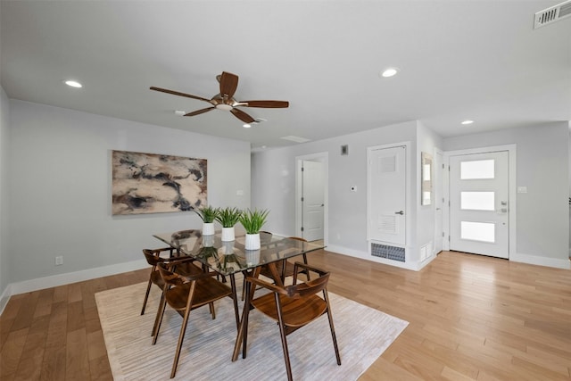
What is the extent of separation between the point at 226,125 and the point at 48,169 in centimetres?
247

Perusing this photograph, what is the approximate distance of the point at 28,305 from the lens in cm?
255

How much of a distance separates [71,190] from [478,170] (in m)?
6.96

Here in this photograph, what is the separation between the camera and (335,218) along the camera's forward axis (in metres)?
4.77

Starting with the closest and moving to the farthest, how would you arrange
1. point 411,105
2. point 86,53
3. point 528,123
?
point 86,53 < point 411,105 < point 528,123

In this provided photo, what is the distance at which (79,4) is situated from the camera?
1378 mm

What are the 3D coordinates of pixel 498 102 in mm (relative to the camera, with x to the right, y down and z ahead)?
(2691, -1117, 2865)

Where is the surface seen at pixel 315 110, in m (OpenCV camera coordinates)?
(0.42, -1.12, 3.16)

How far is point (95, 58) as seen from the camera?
193 cm

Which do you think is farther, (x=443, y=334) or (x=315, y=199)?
(x=315, y=199)

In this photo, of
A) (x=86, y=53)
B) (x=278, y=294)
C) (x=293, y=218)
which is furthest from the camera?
(x=293, y=218)

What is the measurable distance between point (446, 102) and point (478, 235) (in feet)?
10.3

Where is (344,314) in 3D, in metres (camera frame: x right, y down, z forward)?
(0.62, 1.29, 2.36)

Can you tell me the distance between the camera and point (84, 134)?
3285mm

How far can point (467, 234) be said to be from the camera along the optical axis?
462 cm

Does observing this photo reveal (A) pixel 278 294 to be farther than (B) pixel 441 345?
No

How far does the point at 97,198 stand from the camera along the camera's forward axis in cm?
339

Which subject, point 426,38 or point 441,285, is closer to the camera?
point 426,38

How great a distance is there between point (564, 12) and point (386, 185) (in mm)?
2775

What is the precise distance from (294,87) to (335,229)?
3151 mm

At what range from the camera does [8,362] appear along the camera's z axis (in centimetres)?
169

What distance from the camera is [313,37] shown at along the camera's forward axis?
1.66 meters

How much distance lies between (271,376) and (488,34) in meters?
2.87
